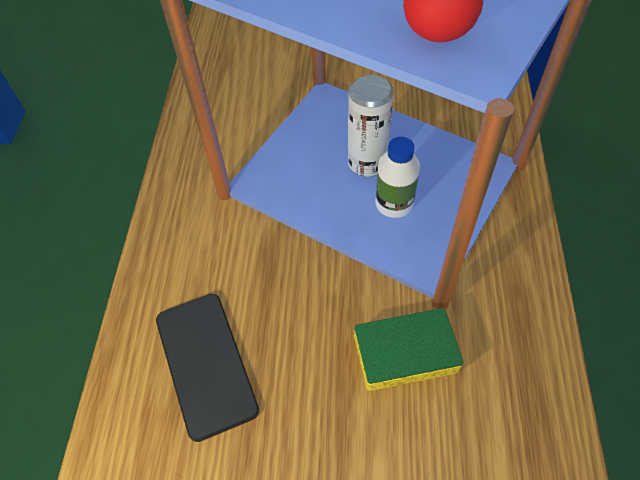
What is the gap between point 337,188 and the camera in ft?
2.535

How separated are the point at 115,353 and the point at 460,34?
0.496 m

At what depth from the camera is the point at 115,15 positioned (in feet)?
8.229

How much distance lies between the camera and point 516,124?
83.8 centimetres

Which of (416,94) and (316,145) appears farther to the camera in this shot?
(416,94)

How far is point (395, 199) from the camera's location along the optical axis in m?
0.712

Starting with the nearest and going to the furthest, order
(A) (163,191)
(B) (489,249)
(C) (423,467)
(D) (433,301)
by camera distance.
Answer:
1. (C) (423,467)
2. (D) (433,301)
3. (B) (489,249)
4. (A) (163,191)

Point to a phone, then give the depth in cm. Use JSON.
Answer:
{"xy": [206, 368], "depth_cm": 64.4}

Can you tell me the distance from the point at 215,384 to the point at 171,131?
0.398m

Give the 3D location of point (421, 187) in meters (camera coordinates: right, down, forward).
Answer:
(0.134, -0.069, 0.769)

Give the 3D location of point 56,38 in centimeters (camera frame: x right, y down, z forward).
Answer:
(-109.8, -84.0, 243.7)

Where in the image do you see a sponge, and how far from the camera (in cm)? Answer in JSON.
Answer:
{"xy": [407, 349], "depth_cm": 62.6}

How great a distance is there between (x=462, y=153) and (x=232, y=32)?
44.5 centimetres

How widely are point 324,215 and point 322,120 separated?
0.168m

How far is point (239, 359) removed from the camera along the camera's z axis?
0.649 meters

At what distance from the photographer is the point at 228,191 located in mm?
771

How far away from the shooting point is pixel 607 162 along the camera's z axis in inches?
77.85

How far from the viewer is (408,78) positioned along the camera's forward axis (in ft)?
1.489

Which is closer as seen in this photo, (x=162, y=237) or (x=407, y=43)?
(x=407, y=43)
